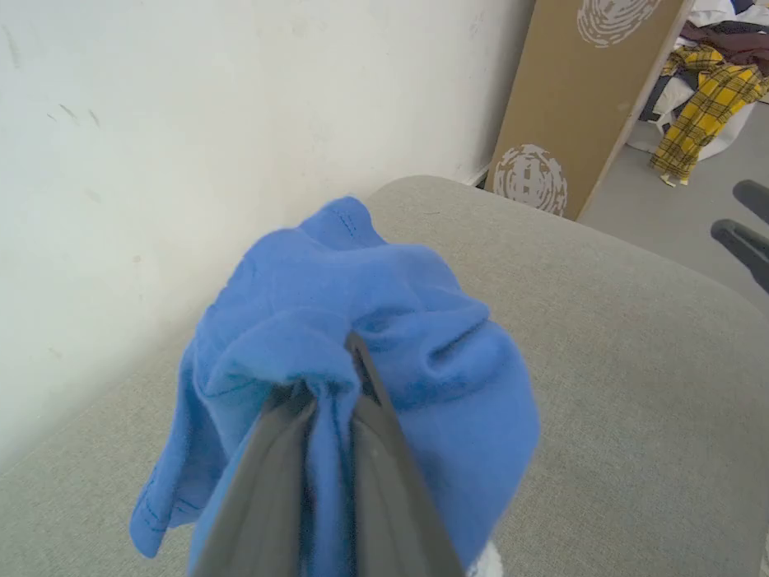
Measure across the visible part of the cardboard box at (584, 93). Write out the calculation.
Real span ~ 25.7 cm
Opposite edges: (517, 71), (638, 111)
Span in the image = sqrt((638 - 517)**2 + (111 - 71)**2) = 127 px
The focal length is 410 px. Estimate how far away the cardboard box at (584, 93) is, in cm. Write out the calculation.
Depth = focal length * real span / span in the image = 410 * 25.7 / 127 = 83.0 cm
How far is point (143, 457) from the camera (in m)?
0.33
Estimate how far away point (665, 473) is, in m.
0.31
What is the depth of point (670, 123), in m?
1.40
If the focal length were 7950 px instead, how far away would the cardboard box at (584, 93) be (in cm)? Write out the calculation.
Depth = focal length * real span / span in the image = 7950 * 25.7 / 127 = 1608.8 cm
